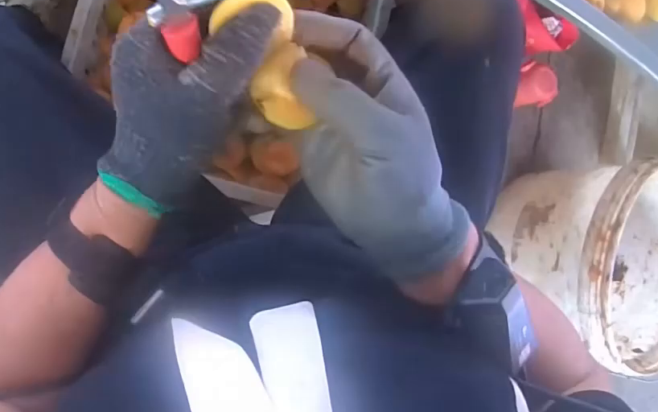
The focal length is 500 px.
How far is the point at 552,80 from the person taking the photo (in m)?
0.768

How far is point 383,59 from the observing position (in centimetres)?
26.0

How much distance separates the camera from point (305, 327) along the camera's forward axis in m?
0.240

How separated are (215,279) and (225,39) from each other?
0.156 m

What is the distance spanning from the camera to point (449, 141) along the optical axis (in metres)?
0.388

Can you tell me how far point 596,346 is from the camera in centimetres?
60.0

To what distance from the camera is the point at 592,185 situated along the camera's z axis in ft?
2.193

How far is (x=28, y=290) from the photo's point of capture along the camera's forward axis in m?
0.247

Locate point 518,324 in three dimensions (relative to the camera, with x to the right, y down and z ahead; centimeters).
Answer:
(10.2, 6.1, 24.4)

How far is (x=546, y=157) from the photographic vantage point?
3.054 ft

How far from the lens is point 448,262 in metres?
0.273

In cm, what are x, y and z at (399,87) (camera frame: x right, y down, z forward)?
(3.9, -6.2, 25.7)

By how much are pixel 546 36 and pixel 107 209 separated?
0.764m

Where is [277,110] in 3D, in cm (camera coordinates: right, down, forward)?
(-2.6, -5.0, 25.6)

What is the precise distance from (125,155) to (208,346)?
0.111 metres
